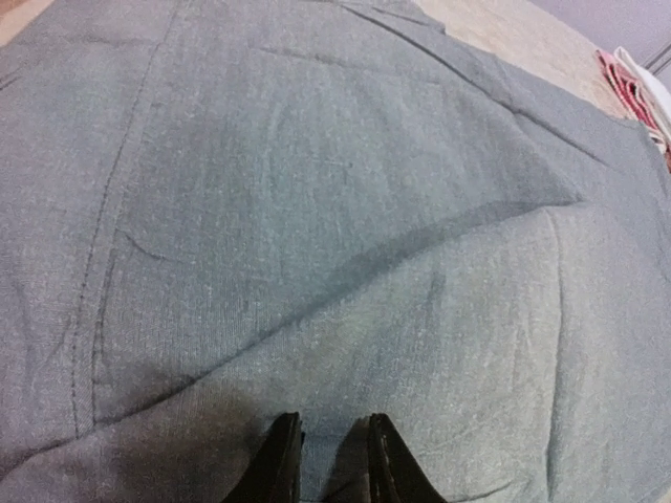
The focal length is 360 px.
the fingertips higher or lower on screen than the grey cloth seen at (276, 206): lower
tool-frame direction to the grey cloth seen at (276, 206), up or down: up
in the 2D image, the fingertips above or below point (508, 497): above
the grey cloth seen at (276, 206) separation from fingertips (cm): 7.5
